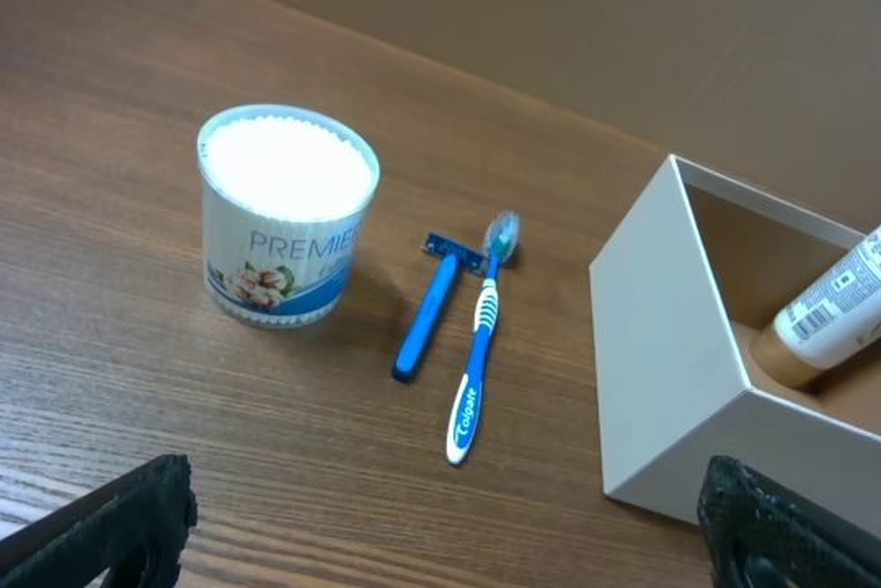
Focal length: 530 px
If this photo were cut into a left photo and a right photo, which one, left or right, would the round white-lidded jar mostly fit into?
Left
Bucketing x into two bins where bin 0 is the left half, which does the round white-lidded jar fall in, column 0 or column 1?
Column 0
